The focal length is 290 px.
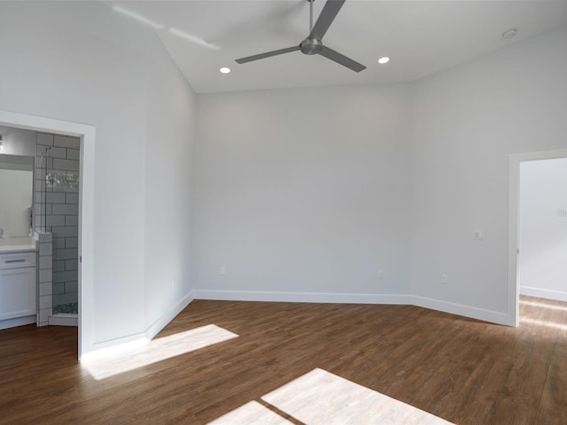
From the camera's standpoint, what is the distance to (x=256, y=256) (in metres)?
4.57

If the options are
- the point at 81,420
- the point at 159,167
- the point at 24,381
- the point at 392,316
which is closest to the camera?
the point at 81,420

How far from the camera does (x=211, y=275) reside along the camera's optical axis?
4603 mm

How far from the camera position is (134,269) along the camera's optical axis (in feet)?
9.45

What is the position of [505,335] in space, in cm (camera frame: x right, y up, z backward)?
(245, -136, -333)

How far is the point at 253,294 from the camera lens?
14.9 feet

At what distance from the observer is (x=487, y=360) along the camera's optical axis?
8.99 feet

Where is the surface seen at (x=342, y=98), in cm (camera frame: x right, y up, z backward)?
(90, 174, -450)

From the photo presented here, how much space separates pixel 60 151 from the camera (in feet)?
12.5

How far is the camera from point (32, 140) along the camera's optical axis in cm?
366

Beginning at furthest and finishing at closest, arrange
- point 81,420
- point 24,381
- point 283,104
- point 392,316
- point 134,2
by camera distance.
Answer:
point 283,104
point 392,316
point 134,2
point 24,381
point 81,420

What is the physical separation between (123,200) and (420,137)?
4021mm

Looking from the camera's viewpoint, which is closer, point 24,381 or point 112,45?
point 24,381

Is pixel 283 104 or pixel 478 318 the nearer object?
pixel 478 318

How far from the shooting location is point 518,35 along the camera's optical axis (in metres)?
3.40

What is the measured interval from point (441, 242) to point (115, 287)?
4.09 meters

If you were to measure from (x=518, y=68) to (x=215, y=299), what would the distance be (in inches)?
197

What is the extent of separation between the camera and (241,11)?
282cm

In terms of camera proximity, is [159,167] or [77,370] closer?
[77,370]

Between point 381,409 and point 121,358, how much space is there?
7.26 feet

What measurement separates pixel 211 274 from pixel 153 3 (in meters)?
3.50

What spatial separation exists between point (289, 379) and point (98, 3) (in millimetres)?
3744

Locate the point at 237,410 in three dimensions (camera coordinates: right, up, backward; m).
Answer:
(-0.31, -1.33, -1.96)
